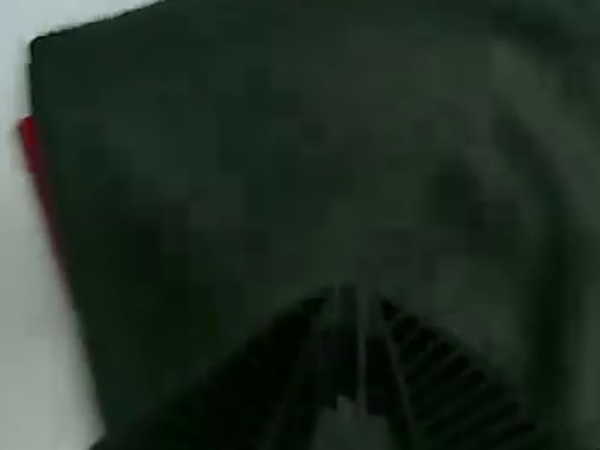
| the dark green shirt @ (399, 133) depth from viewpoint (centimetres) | 23 |
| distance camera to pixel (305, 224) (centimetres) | 23 |
